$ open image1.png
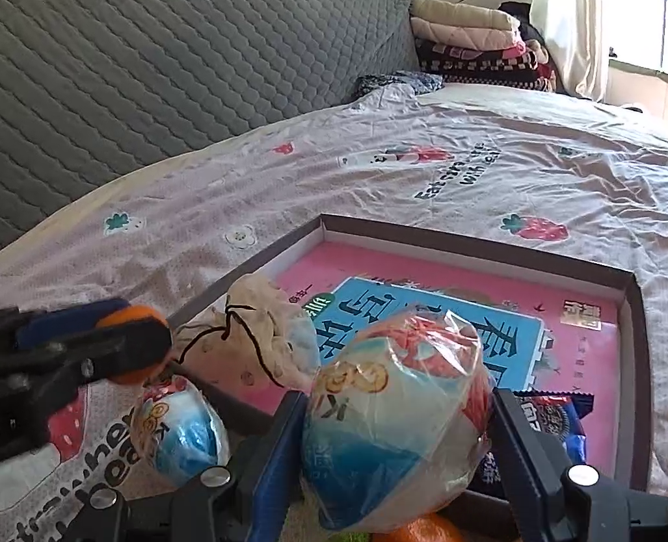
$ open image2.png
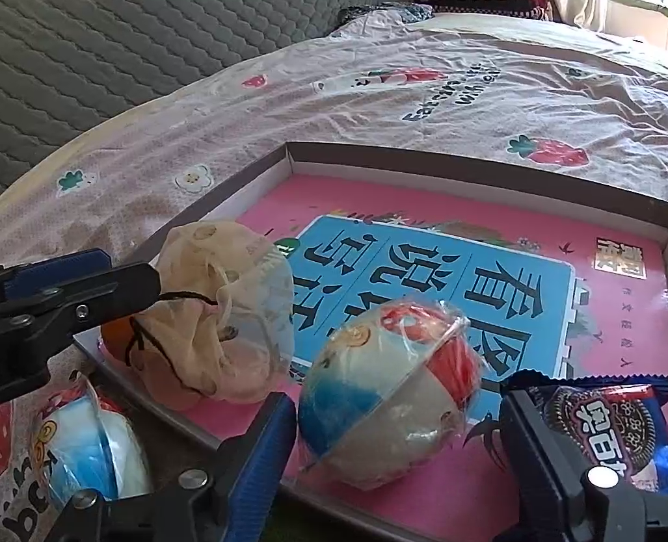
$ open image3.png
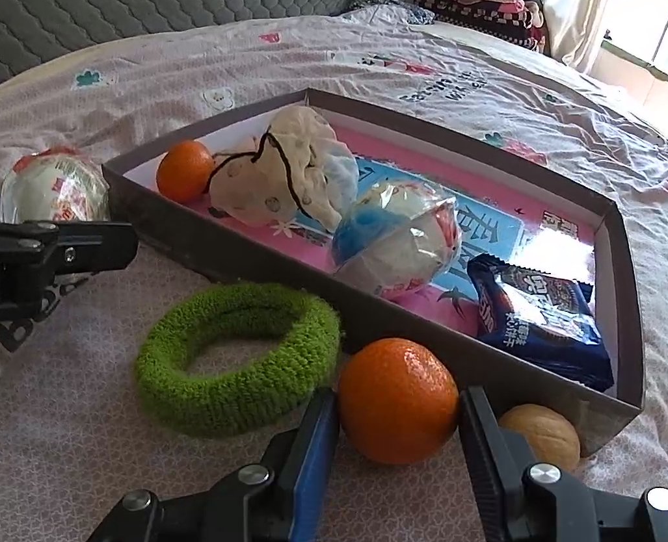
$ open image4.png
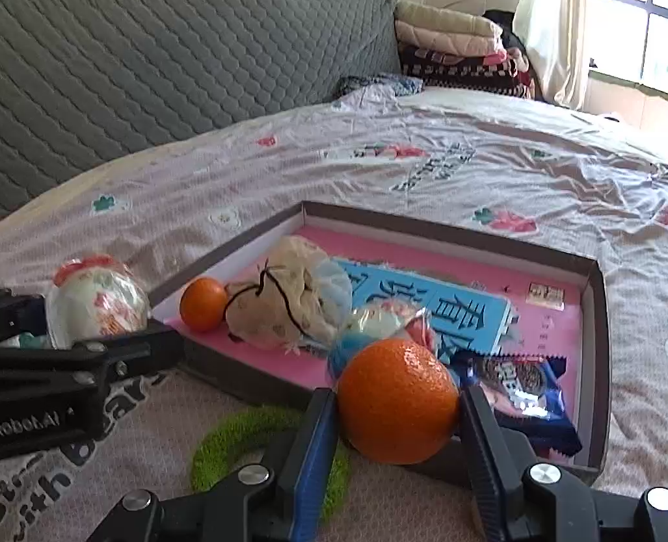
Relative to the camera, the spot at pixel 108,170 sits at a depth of 25.6 in.
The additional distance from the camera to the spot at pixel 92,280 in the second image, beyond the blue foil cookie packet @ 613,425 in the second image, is 1.3 in.
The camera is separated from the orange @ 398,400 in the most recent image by 4.0 in.
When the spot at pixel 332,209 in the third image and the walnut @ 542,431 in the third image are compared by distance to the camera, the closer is the walnut @ 542,431 in the third image.
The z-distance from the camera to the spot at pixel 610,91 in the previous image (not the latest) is 42.6 in.
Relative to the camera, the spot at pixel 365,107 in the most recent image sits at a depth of 38.1 in.
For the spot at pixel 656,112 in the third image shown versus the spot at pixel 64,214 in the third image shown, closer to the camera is the spot at pixel 64,214 in the third image shown.
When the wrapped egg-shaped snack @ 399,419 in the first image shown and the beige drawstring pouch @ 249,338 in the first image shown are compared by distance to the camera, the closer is the wrapped egg-shaped snack.
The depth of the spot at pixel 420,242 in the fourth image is 14.5 in.
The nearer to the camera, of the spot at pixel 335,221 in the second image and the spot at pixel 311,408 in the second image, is the spot at pixel 311,408 in the second image.
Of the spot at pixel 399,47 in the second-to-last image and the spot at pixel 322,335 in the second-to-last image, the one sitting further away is the spot at pixel 399,47 in the second-to-last image.
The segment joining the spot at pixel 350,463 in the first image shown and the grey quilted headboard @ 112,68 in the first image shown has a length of 33.9 in.
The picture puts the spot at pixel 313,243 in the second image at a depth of 9.7 in.
